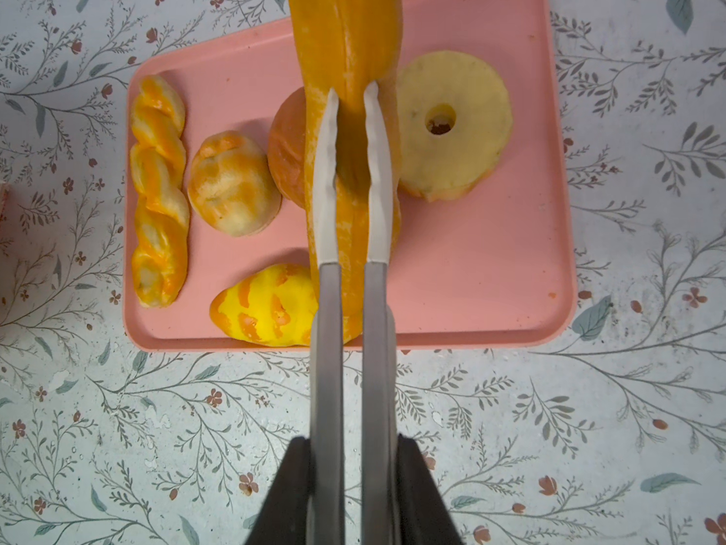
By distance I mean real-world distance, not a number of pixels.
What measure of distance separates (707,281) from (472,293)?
0.145m

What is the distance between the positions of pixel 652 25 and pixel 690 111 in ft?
0.210

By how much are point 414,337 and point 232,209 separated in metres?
0.168

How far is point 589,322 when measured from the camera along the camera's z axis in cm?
23.1

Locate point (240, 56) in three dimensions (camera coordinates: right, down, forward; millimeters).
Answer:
(-116, -191, 306)

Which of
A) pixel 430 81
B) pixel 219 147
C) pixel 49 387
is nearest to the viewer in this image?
pixel 430 81

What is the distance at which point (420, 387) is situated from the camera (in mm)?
254

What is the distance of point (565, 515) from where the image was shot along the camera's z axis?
0.226 meters

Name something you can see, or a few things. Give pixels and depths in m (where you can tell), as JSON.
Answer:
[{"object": "pink tray", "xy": [473, 269], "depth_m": 0.248}, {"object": "brown bun", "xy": [287, 152], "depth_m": 0.238}, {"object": "long loaf", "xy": [349, 34]}]

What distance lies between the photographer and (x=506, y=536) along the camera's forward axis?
23.4cm

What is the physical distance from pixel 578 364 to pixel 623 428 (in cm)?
4.6

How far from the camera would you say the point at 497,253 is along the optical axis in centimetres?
24.5

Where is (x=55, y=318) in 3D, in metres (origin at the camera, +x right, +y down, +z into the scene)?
(-0.330, 0.046, 0.343)

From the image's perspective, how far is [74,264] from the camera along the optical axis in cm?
34.2

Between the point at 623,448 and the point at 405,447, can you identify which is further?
the point at 623,448

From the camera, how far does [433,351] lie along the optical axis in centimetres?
25.3

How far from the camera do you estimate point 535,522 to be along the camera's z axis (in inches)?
9.07

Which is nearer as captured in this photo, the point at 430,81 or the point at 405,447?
the point at 405,447
